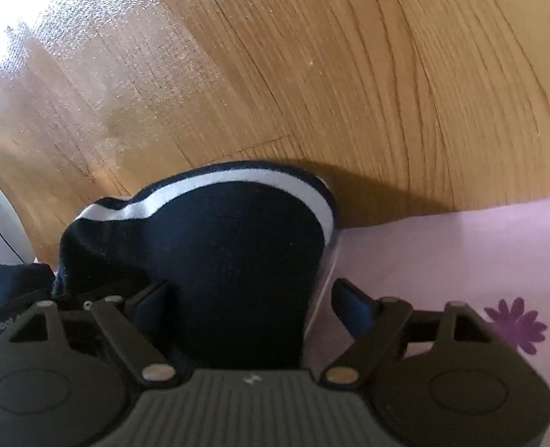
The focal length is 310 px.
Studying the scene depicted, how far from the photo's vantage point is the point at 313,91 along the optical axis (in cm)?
12.8

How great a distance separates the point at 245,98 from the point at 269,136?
0.075 ft

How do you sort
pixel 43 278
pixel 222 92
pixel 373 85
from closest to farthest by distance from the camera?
pixel 373 85, pixel 222 92, pixel 43 278

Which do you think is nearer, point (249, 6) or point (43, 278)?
point (249, 6)

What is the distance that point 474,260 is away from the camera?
125mm

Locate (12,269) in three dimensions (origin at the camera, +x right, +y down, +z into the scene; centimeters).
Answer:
(-32.0, 6.0, 27.6)

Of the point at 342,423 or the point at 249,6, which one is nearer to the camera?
the point at 342,423

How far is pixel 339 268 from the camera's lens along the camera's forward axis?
0.552 ft

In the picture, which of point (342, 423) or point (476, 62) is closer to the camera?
point (342, 423)

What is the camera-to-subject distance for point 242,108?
15.1 cm

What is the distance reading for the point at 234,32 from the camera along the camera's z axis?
0.122 m

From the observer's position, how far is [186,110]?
0.552 ft

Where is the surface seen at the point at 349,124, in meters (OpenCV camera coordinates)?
(0.034, -0.044, 0.130)

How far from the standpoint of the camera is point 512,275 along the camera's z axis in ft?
0.364

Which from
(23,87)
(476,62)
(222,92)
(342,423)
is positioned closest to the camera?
(342,423)

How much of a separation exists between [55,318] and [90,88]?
0.600ft

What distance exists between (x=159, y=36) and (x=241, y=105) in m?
0.062

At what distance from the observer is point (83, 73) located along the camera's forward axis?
17.3cm

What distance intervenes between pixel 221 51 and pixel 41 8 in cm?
17.0

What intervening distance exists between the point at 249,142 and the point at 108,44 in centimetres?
11.4

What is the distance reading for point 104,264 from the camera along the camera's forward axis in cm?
16.2

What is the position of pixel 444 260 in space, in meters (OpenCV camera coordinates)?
(0.083, 0.018, 0.134)

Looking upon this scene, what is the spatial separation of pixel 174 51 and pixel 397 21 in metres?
0.114
